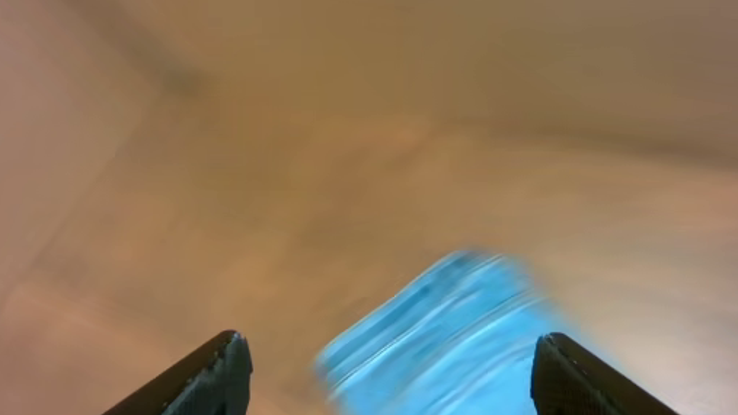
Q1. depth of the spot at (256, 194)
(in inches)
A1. 26.1 inches.

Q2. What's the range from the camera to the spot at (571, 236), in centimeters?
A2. 48.9 centimeters.

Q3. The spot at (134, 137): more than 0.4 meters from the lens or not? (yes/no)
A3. Yes.

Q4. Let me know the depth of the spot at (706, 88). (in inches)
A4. 15.3 inches.

